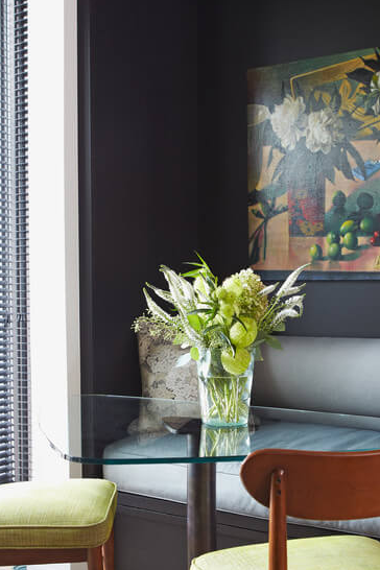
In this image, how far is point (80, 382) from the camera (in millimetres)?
3105

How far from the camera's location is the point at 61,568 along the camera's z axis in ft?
9.88

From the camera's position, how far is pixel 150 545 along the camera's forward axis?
2.89m

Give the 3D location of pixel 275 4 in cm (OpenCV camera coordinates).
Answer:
(38, -125, 349)

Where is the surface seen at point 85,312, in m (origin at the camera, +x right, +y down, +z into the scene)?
(-0.41, 0.11, 3.11)

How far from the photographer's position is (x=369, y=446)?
6.45ft

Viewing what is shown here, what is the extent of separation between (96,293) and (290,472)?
1838mm

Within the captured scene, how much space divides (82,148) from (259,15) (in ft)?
3.59

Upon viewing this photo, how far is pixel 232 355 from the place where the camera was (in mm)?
2028

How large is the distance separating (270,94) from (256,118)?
0.12 metres

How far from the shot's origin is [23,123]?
359 cm

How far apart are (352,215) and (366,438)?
1.37 m

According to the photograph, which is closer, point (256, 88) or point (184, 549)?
point (184, 549)

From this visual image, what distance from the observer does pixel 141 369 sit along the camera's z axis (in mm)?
3272

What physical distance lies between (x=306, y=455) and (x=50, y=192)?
6.50 feet

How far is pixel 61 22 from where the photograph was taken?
3052 millimetres

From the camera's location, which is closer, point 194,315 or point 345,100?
point 194,315

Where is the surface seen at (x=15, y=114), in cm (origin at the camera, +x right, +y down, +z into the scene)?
(-79, -77, 360)

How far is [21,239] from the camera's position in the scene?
3.61 metres

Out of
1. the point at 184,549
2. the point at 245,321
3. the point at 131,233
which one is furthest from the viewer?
the point at 131,233

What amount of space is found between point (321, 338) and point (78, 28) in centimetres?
159

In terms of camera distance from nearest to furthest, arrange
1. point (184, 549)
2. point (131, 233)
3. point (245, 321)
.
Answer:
1. point (245, 321)
2. point (184, 549)
3. point (131, 233)

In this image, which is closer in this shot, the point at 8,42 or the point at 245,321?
the point at 245,321
